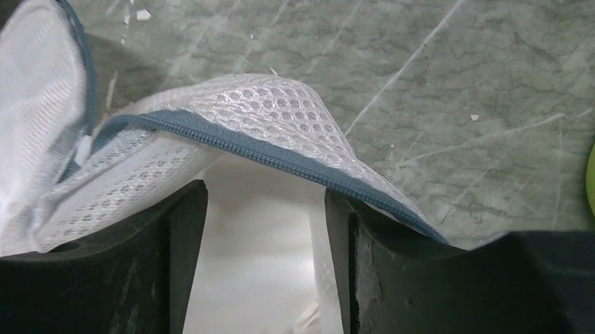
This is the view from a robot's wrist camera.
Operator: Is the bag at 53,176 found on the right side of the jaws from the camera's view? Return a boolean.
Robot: False
